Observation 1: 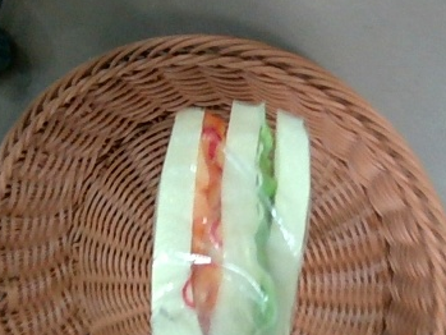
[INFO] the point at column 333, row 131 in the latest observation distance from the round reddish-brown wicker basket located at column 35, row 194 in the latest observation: 18.6 cm
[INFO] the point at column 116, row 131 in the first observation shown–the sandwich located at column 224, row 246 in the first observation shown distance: 20.5 cm
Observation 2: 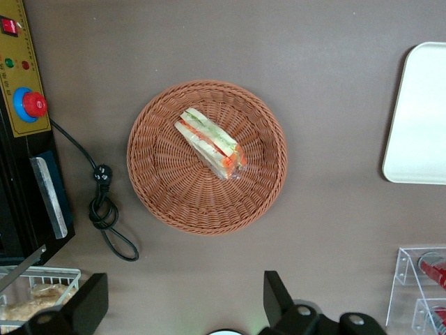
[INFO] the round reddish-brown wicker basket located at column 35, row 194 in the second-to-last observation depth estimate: 32.3 cm
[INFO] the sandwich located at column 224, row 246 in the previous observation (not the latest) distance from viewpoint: 13.4 cm
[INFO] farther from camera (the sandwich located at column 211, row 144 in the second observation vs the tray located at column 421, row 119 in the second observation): the tray
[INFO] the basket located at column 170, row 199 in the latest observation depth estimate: 54.7 cm
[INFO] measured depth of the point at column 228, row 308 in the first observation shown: 12.7 cm
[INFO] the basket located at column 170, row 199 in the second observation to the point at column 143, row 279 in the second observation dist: 22.8 cm
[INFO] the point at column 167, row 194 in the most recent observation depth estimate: 54.7 cm
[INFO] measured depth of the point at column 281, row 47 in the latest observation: 49.4 cm
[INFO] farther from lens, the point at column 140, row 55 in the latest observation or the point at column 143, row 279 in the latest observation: the point at column 143, row 279 in the latest observation
